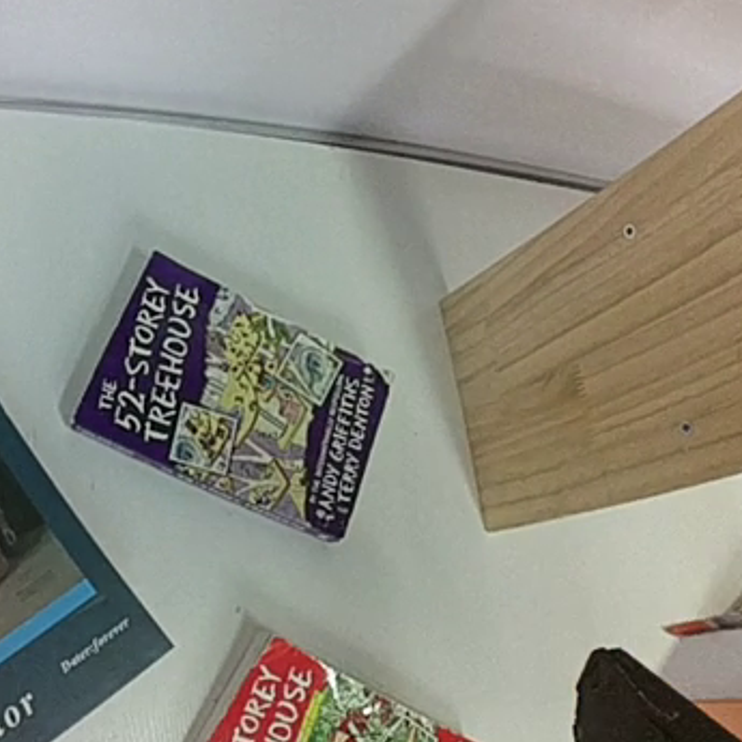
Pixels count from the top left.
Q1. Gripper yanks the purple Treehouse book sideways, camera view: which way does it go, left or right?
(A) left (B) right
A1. (B) right

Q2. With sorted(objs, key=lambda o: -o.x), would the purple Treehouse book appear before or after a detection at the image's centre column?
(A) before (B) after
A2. (B) after

